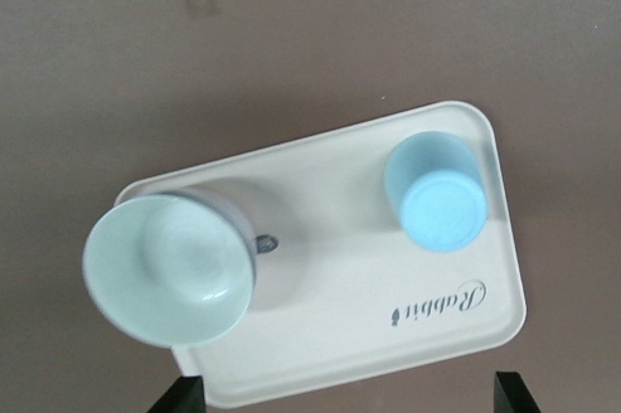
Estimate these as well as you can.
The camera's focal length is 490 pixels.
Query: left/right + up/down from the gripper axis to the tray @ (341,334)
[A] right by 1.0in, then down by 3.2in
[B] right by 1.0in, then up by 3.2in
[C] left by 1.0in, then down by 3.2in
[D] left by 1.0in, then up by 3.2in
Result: [C]
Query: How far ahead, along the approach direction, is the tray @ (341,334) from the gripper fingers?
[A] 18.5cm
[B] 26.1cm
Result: [B]
